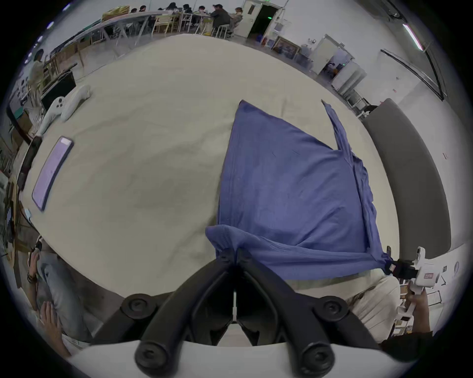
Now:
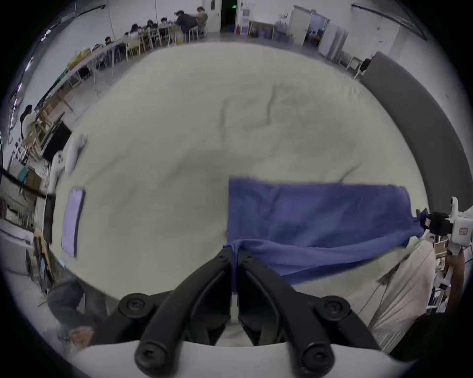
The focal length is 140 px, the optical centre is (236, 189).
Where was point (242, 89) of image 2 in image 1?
[256, 95]
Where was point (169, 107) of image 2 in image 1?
[183, 89]
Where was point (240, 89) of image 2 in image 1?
[254, 94]
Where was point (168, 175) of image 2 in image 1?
[165, 152]
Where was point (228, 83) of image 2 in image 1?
[244, 85]
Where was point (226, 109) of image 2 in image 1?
[237, 108]
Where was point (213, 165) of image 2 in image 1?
[213, 155]
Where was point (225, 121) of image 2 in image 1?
[234, 118]
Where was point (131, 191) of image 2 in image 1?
[121, 157]
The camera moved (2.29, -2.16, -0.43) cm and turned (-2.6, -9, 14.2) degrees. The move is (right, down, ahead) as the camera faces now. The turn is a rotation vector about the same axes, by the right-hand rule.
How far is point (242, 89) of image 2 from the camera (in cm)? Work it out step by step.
Same point in image 1: (256, 95)
Lens distortion: too large to triangulate
Depth ≈ 35.0 cm
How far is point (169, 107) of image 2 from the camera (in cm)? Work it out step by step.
Same point in image 1: (183, 89)
Lens distortion: too large to triangulate
Depth ≈ 30.5 cm
